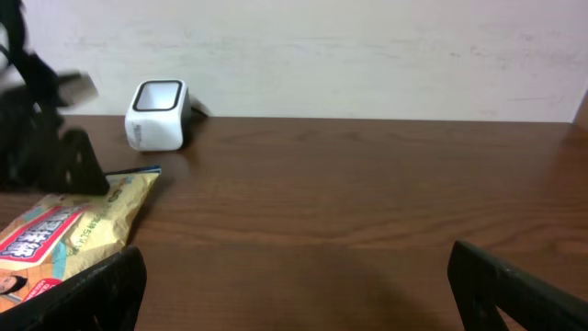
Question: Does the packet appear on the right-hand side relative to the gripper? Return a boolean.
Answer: False

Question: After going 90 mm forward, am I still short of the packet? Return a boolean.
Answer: True

